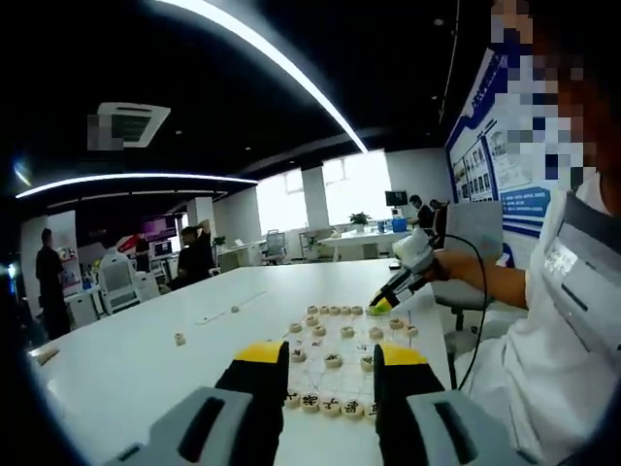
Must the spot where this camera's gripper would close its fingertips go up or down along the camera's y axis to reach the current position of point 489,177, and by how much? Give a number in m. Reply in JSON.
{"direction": "up", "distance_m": 1.031}

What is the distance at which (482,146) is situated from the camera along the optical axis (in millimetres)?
1891

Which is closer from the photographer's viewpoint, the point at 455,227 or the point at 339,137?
the point at 455,227

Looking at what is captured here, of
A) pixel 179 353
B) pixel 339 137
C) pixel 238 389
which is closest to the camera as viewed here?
pixel 238 389

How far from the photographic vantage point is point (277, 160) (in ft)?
14.906

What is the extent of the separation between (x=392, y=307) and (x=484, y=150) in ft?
9.434

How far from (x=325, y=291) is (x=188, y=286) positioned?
2.687 ft

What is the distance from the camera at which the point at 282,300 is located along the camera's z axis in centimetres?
61.6

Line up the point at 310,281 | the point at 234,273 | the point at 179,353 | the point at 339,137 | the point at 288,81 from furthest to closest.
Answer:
the point at 339,137
the point at 288,81
the point at 234,273
the point at 310,281
the point at 179,353

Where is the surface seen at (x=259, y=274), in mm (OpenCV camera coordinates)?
(-351, 125, 1058)

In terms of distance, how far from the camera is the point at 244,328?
44.2 cm

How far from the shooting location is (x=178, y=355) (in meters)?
0.312

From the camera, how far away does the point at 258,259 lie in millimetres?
4474

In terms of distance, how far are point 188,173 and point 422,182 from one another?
17.644ft

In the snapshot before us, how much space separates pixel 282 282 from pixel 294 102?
2919 millimetres

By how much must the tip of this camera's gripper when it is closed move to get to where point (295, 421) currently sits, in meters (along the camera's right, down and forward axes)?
(-0.032, 0.149, 0.052)

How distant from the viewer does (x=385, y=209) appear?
4.621 meters

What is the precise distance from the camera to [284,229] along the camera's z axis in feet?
18.769

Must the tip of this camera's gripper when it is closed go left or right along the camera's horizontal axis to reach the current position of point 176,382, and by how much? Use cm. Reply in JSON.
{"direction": "left", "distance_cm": 25.3}

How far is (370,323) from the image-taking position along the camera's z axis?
1.313 ft

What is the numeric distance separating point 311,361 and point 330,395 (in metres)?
0.089

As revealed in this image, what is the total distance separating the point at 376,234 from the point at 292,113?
2.405 m

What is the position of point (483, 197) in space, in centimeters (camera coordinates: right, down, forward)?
(233.2, -78.5, 228.0)

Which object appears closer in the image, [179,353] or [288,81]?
[179,353]

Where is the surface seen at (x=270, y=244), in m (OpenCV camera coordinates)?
(-1.209, -0.150, 4.426)

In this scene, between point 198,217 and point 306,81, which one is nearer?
point 306,81

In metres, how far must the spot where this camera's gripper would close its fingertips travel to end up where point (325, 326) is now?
0.316
